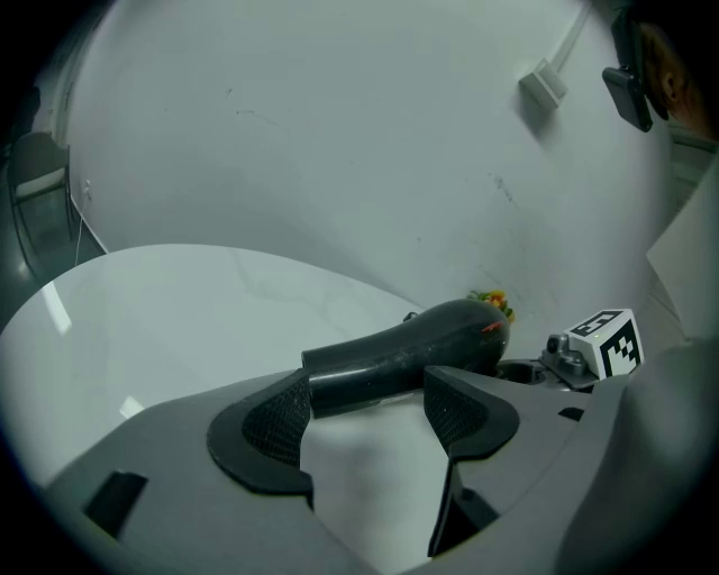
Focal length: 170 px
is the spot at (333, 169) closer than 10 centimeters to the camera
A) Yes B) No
B
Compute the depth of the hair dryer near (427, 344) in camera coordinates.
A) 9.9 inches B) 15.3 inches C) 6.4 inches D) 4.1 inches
D
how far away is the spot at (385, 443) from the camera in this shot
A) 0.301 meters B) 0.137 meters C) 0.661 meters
B
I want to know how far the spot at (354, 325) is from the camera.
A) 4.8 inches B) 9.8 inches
B
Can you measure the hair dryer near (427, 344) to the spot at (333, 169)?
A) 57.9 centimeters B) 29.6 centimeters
B
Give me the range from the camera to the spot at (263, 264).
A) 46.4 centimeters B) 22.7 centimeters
B
